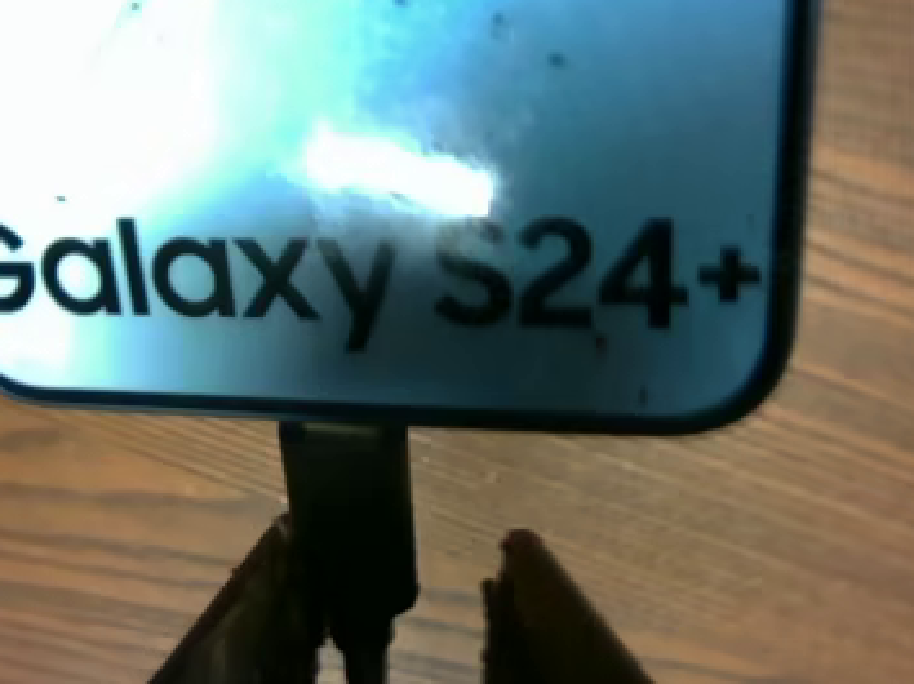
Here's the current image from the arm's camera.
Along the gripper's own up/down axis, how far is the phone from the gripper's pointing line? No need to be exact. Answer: Up: 6 centimeters.
